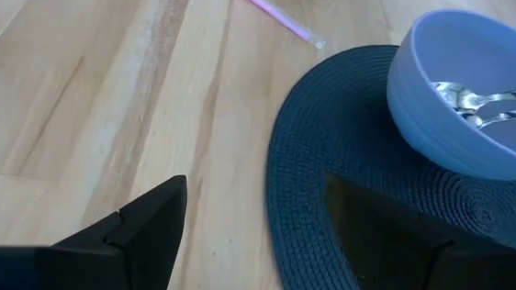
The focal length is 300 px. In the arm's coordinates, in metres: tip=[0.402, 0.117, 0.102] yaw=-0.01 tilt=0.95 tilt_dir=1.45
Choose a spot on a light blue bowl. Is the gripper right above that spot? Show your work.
Light blue bowl: at (458, 49)
Going straight down, the gripper lands at: (218, 248)
Error right in the picture ≈ 0.210 m
Error up in the picture ≈ 0.167 m
Picture right, in the arm's axes = (cos(yaw), sin(yaw)) = (cos(-0.01), sin(-0.01)) = (1.000, -0.010)
Picture up, in the arm's axes = (-sin(yaw), cos(yaw)) = (0.010, 1.000)
Move = error right × picture right + error up × picture up = 0.210 × (1.000, -0.010) + 0.167 × (0.010, 1.000) = (0.212, 0.165) m
New position = tip + move = (0.402, 0.117) + (0.212, 0.165) = (0.614, 0.282) m
Length of the move = √(0.212² + 0.165²) = 0.269 m
Lined up (within 0.02 m)? 0.269 ≥ 0.02, so no
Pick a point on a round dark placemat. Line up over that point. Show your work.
Round dark placemat: at (336, 137)
Going straight down, the gripper lands at: (218, 248)
Error right in the picture ≈ 0.101 m
Error up in the picture ≈ 0.095 m
Picture right, in the arm's axes = (cos(yaw), sin(yaw)) = (cos(-0.01), sin(-0.01)) = (1.000, -0.010)
Picture up, in the arm's axes = (-sin(yaw), cos(yaw)) = (0.010, 1.000)
Move = error right × picture right + error up × picture up = 0.101 × (1.000, -0.010) + 0.095 × (0.010, 1.000) = (0.102, 0.094) m
New position = tip + move = (0.402, 0.117) + (0.102, 0.094) = (0.504, 0.211) m
Length of the move = √(0.102² + 0.094²) = 0.139 m
Lined up before moving (within 0.02 m)? 0.139 ≥ 0.02, so no
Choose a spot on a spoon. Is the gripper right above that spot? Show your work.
Spoon: at (458, 96)
Going straight down, the gripper lands at: (218, 248)
Error right in the picture ≈ 0.203 m
Error up in the picture ≈ 0.122 m
Picture right, in the arm's axes = (cos(yaw), sin(yaw)) = (cos(-0.01), sin(-0.01)) = (1.000, -0.010)
Picture up, in the arm's axes = (-sin(yaw), cos(yaw)) = (0.010, 1.000)
Move = error right × picture right + error up × picture up = 0.203 × (1.000, -0.010) + 0.122 × (0.010, 1.000) = (0.204, 0.120) m
New position = tip + move = (0.402, 0.117) + (0.204, 0.120) = (0.606, 0.237) m
Length of the move = √(0.204² + 0.120²) = 0.237 m
Lined up (within 0.02 m)? 0.237 ≥ 0.02, so no
